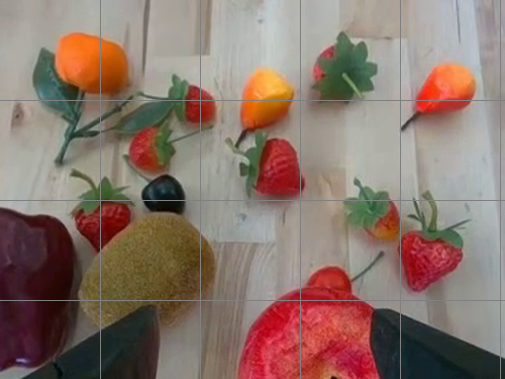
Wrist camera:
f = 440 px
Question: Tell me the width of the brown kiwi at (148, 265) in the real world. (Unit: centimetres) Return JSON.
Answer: {"result_cm": 6.8}

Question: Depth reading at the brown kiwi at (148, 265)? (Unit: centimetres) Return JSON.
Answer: {"result_cm": 21.2}

